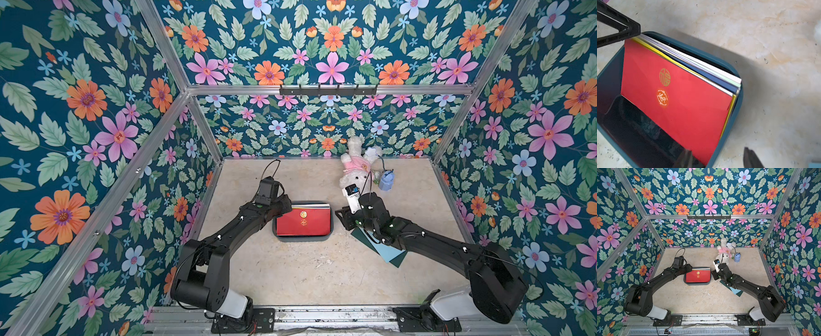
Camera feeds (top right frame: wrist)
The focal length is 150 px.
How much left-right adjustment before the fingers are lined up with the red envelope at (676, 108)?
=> Estimate: 5.2 cm left.
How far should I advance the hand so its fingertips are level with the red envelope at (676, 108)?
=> 11.1 cm along the approach axis.
